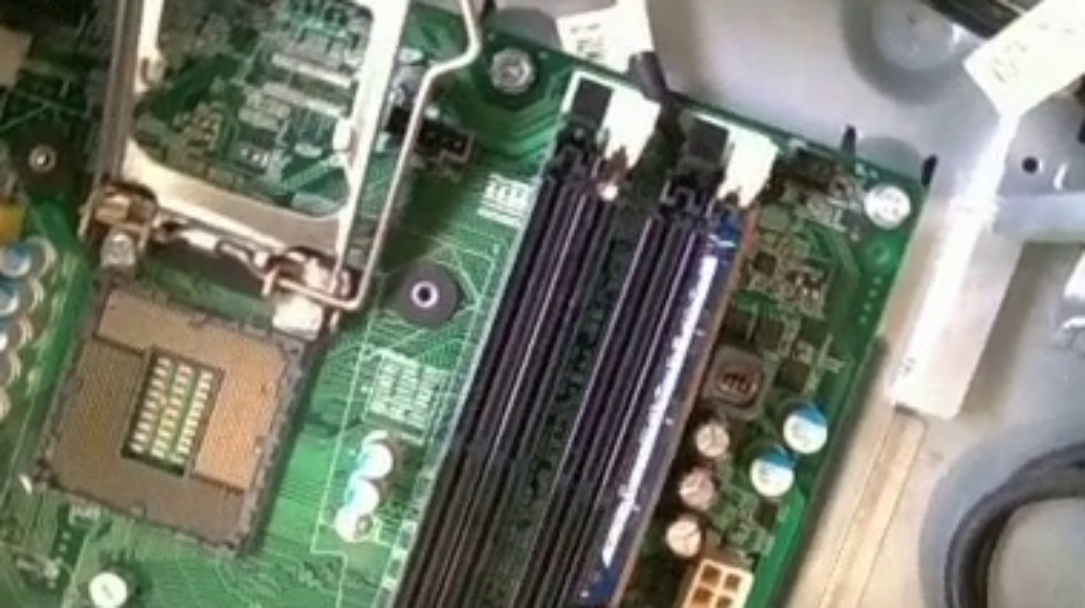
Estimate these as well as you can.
Input: Taking the camera as the origin, where is the CPU socket? Express it as x, y, z in inches along x right, y down, z forward.
Output: -2.7, 0.6, 8.3
Input: Please state where the ram is relative to the camera as three numbers (x, y, z) in inches, using axes x right, y down, z forward.
Output: 1.0, 0.3, 7.8
